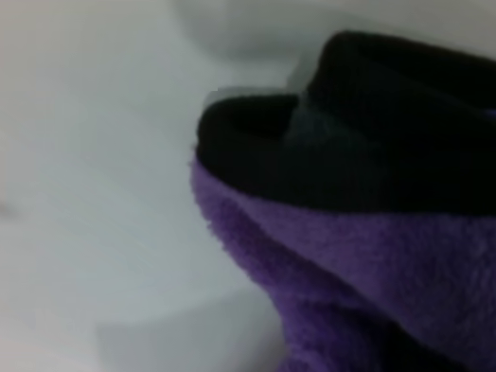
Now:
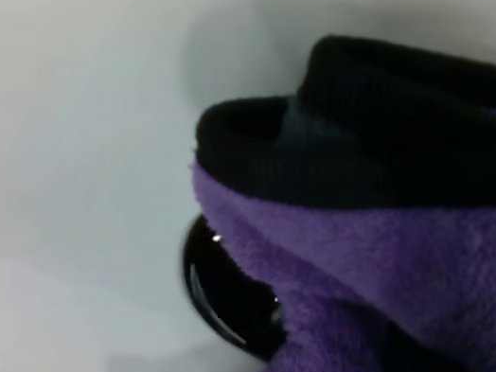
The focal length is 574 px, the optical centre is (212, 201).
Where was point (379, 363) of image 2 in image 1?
on the gripper
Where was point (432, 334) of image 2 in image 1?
on the gripper
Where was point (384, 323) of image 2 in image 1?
on the gripper
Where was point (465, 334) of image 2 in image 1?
on the gripper
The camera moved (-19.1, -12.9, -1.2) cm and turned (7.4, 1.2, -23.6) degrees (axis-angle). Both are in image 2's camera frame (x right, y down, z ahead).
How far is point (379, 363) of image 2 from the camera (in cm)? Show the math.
Same point in image 1: it moves with the camera, so can't triangulate
Estimated depth ≈ 11.6 cm
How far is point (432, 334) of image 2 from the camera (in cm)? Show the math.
Same point in image 1: it moves with the camera, so can't triangulate
Estimated depth ≈ 9.4 cm
